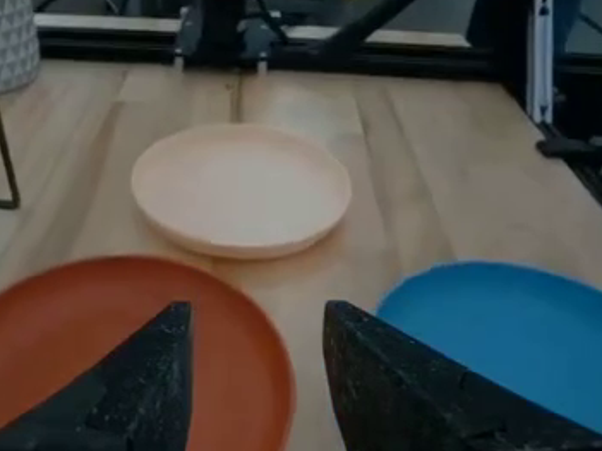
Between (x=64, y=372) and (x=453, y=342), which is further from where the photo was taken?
(x=453, y=342)

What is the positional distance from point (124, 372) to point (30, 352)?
283 millimetres

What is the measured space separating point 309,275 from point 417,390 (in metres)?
0.344

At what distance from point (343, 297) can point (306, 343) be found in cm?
5.4

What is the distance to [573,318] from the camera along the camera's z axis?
390mm

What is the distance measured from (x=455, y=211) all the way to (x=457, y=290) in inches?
4.91

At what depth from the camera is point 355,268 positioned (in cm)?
42.8

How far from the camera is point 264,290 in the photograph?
396 millimetres

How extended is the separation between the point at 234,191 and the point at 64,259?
16.2 cm

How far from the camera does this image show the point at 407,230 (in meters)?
0.475

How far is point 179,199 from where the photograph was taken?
0.469m

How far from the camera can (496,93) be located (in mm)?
729

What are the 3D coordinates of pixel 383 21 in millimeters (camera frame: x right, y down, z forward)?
(97, -249, 703)

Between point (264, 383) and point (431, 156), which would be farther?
point (431, 156)

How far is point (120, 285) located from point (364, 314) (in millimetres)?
292

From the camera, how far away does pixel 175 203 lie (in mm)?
466

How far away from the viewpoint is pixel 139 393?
2.57 inches

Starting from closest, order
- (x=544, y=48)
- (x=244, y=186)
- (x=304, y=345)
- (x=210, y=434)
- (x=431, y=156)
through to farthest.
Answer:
(x=210, y=434)
(x=304, y=345)
(x=244, y=186)
(x=431, y=156)
(x=544, y=48)

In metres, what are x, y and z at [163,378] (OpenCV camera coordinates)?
(-0.018, 0.020, 0.072)

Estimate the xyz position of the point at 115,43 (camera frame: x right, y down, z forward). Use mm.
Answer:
(-243, -239, 704)

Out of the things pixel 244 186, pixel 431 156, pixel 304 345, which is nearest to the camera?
pixel 304 345

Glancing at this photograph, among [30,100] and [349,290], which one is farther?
[30,100]

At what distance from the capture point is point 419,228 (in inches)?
18.86
